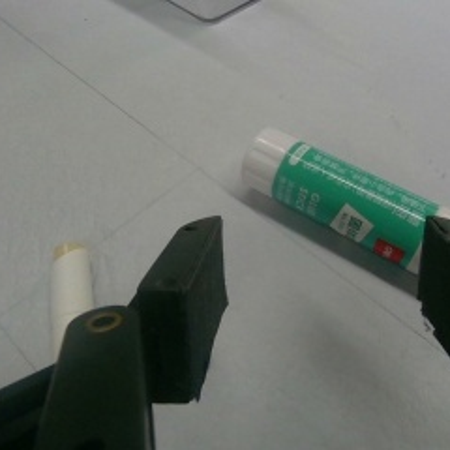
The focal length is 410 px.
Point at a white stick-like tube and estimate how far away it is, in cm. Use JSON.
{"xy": [70, 287], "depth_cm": 13.2}
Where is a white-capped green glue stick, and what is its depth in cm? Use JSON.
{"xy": [375, 212], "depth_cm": 14.0}
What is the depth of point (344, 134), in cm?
19.3
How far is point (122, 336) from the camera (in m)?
0.063
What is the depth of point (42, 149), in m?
0.180
